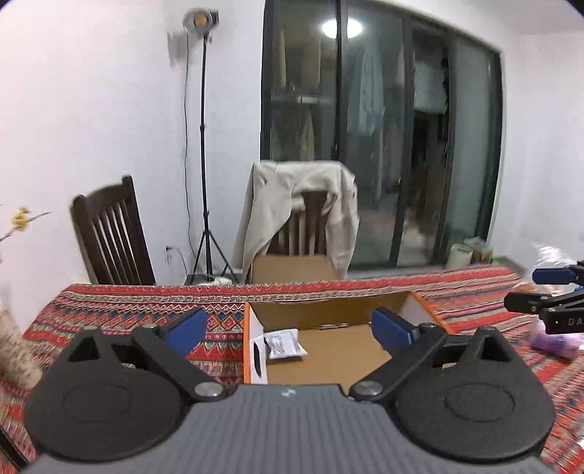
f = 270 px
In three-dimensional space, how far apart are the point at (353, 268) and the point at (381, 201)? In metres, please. 0.678 m
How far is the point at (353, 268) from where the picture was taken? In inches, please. 89.1 in
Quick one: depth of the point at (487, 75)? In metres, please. 1.738 m
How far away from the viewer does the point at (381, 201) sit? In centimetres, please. 237.7 cm
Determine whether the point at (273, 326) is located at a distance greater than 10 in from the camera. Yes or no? yes
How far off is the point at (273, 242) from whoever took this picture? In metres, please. 1.326 m
